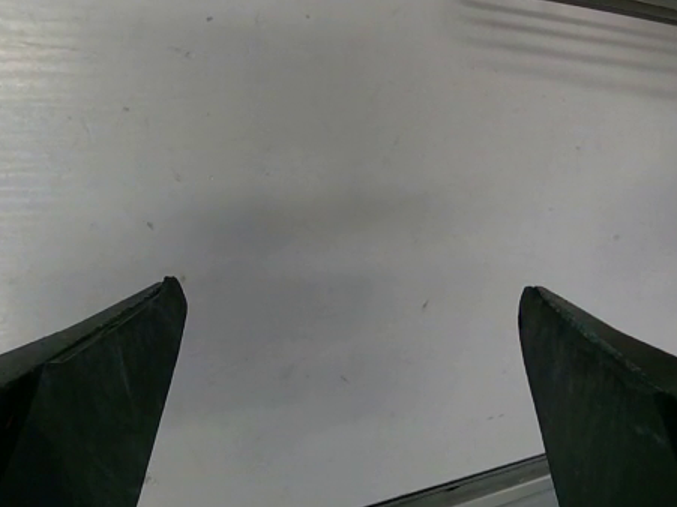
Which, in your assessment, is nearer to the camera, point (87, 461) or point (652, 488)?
point (652, 488)

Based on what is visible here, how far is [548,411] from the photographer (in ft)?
0.407

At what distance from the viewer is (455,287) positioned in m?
0.331

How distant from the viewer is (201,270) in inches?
10.87

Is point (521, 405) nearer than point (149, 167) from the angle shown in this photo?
No

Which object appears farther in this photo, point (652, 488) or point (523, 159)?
point (523, 159)

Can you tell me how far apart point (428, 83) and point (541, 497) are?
0.895 ft

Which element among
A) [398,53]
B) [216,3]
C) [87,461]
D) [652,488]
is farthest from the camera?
[398,53]

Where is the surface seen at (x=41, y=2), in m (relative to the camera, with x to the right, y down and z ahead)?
(-0.118, -0.100, 0.234)

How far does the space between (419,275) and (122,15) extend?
19.0 cm

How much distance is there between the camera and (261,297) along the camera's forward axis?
0.949 ft

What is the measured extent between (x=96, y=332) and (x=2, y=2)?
0.185 metres

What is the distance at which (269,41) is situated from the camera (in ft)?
0.885

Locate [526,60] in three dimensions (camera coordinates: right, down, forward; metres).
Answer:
(0.107, -0.110, 0.324)

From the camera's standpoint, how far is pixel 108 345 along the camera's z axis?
11.1cm

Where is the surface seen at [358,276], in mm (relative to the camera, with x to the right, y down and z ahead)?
(10, 12, 307)

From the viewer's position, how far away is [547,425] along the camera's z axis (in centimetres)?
12.6

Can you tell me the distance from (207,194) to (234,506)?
6.18 inches

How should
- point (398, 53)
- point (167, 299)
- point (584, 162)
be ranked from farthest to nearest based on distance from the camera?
point (584, 162), point (398, 53), point (167, 299)

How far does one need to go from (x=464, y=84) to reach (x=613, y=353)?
24.3 centimetres

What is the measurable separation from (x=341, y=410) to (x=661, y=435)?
0.823ft

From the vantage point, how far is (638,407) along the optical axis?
82 millimetres

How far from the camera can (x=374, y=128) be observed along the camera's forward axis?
0.971 ft
